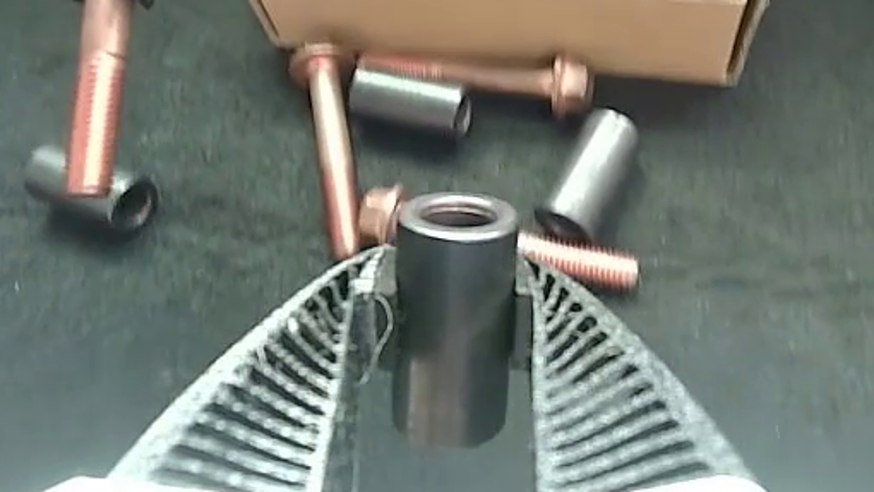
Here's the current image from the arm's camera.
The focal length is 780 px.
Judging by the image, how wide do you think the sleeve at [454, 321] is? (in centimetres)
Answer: 1.7 cm
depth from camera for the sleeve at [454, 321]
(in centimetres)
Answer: 11.7 cm
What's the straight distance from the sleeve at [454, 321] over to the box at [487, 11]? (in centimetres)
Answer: 12.5 cm
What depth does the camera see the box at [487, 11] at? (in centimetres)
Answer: 22.3 cm
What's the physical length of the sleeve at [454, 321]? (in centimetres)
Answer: 4.0 cm
